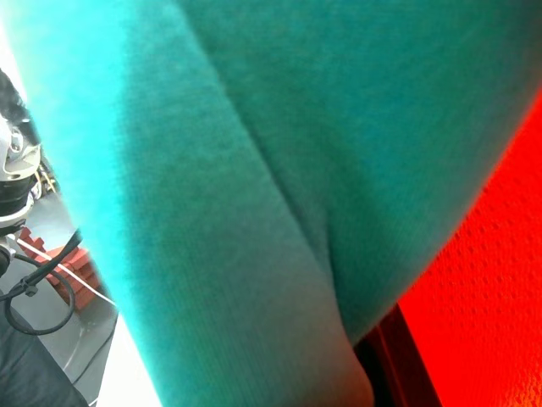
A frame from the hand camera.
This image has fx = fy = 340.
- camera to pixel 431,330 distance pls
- 14.5 cm
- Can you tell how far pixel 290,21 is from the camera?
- 5.4 cm
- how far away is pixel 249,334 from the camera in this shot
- 5.2 cm
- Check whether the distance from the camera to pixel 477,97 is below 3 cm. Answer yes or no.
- No
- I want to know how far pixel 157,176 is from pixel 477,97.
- 5.6 cm
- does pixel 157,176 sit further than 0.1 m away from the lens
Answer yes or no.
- No
